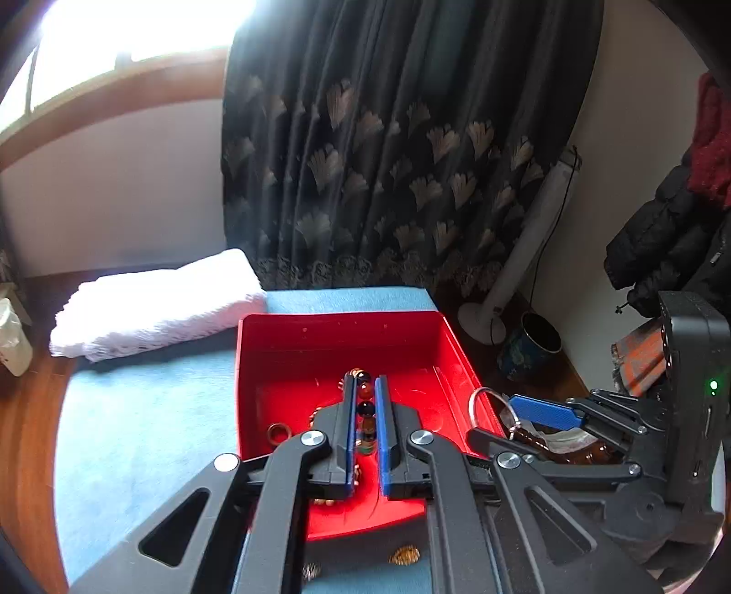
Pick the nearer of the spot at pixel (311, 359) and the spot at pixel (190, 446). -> The spot at pixel (190, 446)
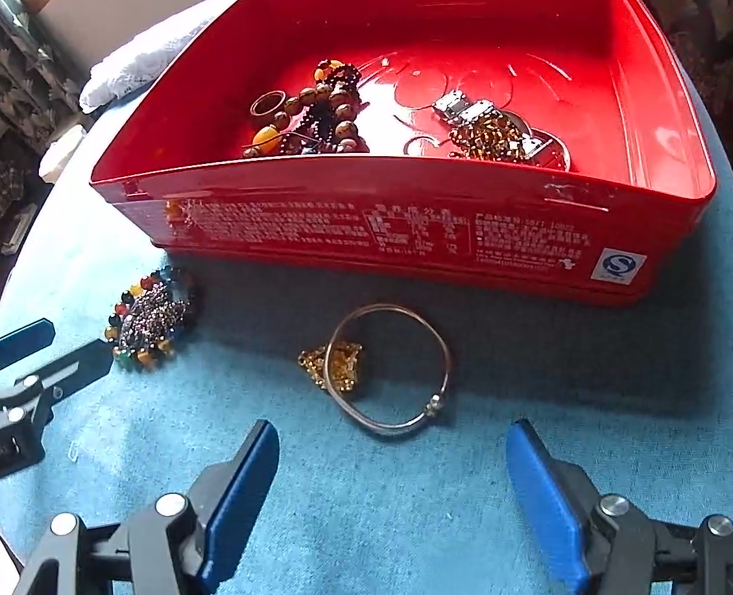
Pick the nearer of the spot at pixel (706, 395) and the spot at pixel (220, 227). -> The spot at pixel (706, 395)
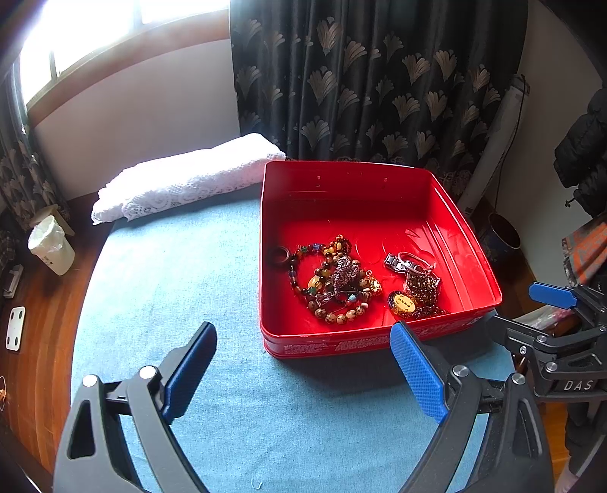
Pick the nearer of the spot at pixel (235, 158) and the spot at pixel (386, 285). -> The spot at pixel (386, 285)
